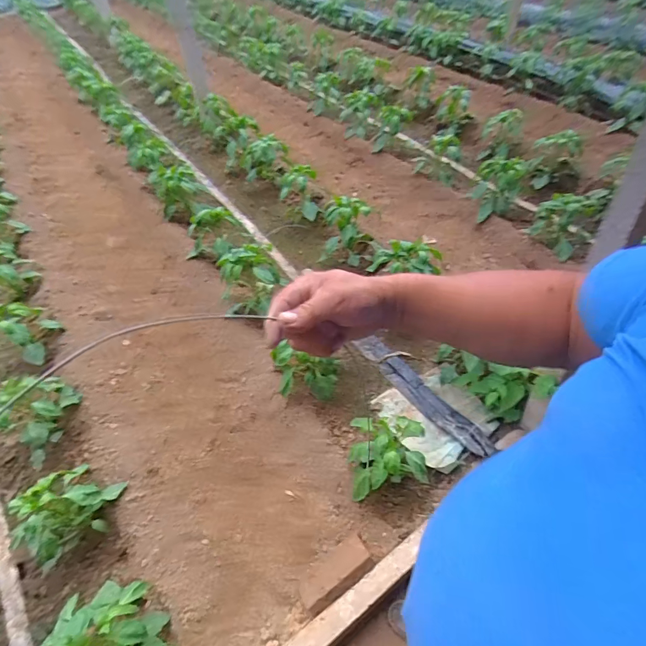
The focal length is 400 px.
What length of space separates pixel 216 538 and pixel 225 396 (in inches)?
21.79

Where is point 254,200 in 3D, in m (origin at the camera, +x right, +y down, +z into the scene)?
(-0.428, -0.764, 2.490)

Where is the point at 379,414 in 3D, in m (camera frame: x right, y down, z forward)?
(0.236, 0.377, 1.653)

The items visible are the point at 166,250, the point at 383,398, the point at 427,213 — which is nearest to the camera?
the point at 383,398

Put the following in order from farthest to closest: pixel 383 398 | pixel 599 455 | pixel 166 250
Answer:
pixel 166 250 → pixel 383 398 → pixel 599 455

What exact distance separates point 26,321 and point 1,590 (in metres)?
1.059

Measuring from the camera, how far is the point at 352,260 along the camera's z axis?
6.982 ft

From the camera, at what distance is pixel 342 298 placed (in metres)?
0.404

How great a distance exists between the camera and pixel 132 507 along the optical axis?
136.6 centimetres

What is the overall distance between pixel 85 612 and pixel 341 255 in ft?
5.751

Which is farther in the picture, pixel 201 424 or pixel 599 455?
pixel 201 424

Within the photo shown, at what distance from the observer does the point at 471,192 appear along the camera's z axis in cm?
267.7

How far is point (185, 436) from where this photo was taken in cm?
157.8

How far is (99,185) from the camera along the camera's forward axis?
7.984 feet

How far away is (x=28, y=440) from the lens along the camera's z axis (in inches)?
56.46

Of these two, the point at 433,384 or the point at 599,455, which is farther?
the point at 433,384

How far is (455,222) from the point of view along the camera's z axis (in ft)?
8.348

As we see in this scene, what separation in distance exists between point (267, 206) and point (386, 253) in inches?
40.26

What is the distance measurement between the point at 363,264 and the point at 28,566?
1.822 metres

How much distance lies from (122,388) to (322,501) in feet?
3.178

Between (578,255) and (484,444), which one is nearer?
(484,444)

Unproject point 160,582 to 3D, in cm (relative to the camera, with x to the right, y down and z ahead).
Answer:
(-49.6, 79.5, 122.2)

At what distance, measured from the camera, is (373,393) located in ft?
5.652
